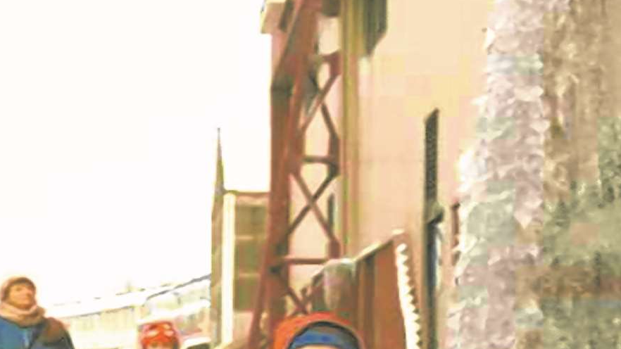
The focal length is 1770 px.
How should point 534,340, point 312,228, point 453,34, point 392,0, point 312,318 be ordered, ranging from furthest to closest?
point 312,228, point 392,0, point 453,34, point 534,340, point 312,318

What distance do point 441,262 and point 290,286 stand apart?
7495 millimetres

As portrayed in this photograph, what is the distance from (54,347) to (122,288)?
12050 millimetres

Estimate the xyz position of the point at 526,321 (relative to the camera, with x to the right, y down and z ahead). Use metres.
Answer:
(0.66, 0.45, 5.36)

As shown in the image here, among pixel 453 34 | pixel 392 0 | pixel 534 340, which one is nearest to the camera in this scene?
pixel 534 340

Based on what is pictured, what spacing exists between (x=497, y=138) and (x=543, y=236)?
40 cm

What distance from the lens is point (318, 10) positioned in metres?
19.2

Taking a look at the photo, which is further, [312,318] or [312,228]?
[312,228]

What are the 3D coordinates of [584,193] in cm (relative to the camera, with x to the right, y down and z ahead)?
(85, 6, 548)

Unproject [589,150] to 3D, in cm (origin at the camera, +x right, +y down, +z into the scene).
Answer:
(88, -7, 553)

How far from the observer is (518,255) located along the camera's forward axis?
17.7 ft

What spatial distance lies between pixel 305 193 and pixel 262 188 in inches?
257

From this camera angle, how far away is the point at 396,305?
15.5 meters

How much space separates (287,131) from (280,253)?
4.49ft

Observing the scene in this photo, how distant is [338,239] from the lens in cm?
1909

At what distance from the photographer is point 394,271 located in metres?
15.9

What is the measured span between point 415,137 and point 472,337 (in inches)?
382

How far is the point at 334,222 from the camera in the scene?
19511 millimetres

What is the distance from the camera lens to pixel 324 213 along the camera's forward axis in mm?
21164

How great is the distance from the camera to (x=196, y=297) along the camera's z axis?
2339 centimetres

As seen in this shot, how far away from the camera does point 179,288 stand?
22.6 metres

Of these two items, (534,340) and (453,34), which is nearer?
(534,340)
